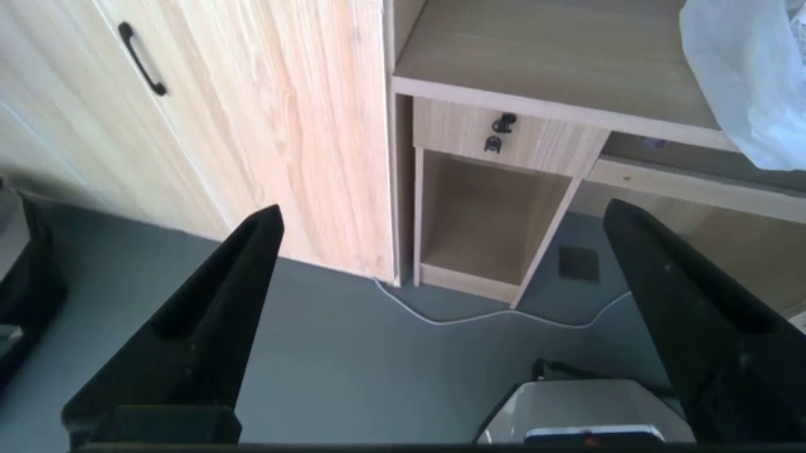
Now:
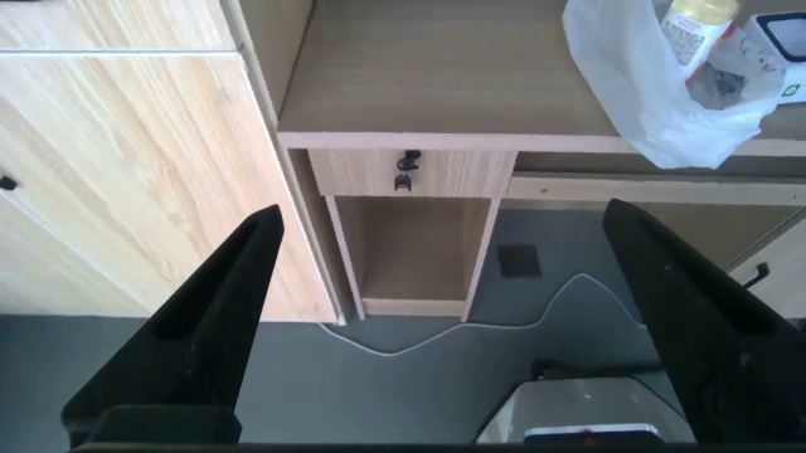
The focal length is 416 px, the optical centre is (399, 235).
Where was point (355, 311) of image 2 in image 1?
[412, 275]
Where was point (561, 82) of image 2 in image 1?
[667, 74]
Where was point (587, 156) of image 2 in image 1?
[679, 151]
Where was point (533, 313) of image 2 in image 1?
[583, 316]
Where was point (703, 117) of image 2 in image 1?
out of view
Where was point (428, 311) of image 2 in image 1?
[481, 290]
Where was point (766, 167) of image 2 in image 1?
out of view
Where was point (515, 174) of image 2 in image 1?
[602, 156]
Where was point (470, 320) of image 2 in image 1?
[519, 308]
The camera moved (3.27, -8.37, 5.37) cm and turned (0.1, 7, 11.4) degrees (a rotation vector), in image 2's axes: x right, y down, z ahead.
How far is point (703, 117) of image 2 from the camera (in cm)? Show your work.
Same point in image 1: out of view, so can't triangulate
Depth by eye ≈ 44.9 cm
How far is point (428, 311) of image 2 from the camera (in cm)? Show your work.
Same point in image 1: (481, 290)
Lens distortion: small
Corrected for the turn = (481, 290) rotated by (-0.1, -7, -11.4) degrees = (439, 278)
Shift in y = 278 - 311 = -33 px
Pixels from centre = 278 - 235 = 43 px
Depth = (focal length × move down - pixels from centre × move ahead) / shift = (416 × (-8.37) - 43 × 5.37) / (-33) = (-3481.92 - 230.91) / (-33) = -3712.83 / (-33) = 112.5 cm
